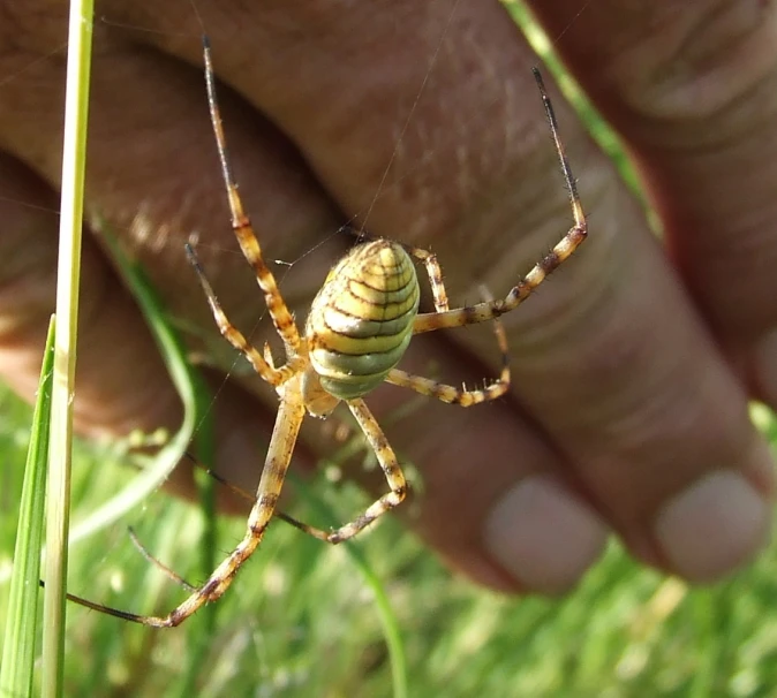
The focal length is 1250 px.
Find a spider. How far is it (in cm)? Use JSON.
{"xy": [347, 351], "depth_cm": 10.8}
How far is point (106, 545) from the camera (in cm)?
13.3
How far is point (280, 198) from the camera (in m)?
0.124
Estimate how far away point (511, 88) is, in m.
0.119
